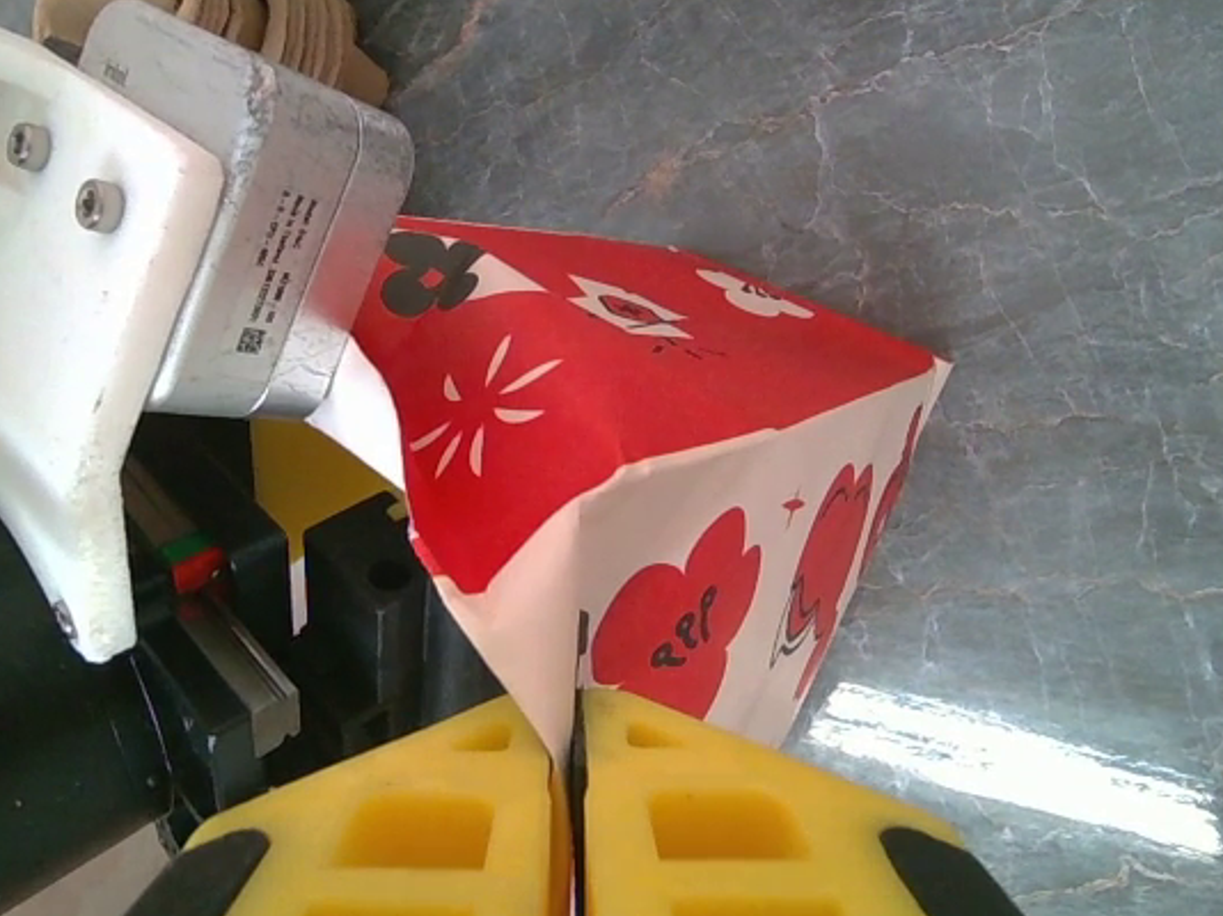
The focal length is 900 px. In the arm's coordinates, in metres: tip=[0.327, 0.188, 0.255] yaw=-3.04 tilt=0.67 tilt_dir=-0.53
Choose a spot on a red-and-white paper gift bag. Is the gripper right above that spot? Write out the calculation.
Red-and-white paper gift bag: pixel (644, 447)
Where the gripper would land: (697, 643)
Offset right in the picture ≈ 0.002 m
Offset up in the picture ≈ 0.029 m
Picture right, in the arm's axes = (cos(yaw), sin(yaw)) = (cos(-3.04), sin(-3.04)) = (-0.995, -0.101)
Picture up, in the arm's axes = (-sin(yaw), cos(yaw)) = (0.101, -0.995)
Move = offset right × picture right + offset up × picture up = 0.002 × (-0.995, -0.101) + 0.029 × (0.101, -0.995) = (0.001, -0.029) m
New position = tip + move = (0.327, 0.188) + (0.001, -0.029) = (0.328, 0.159) m
Distance to move = √(0.001² + (-0.029)²) = 0.029 m
Lined up (within 0.02 m)? 0.029 ≥ 0.02, so no
